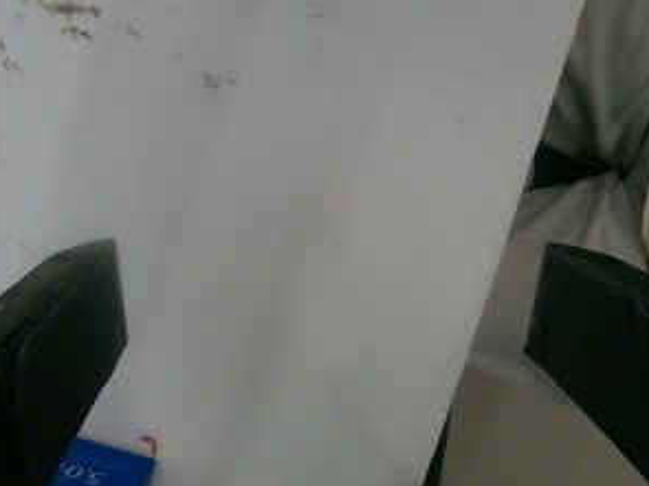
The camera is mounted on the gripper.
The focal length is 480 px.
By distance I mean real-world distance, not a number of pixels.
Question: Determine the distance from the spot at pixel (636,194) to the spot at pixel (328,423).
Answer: 32.9 cm

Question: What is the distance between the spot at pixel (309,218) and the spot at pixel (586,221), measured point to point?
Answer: 27.6 cm

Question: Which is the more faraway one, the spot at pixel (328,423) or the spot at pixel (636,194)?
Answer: the spot at pixel (636,194)

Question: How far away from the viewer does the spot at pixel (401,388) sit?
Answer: 25.2 cm

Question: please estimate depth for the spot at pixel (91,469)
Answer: 22.6 cm

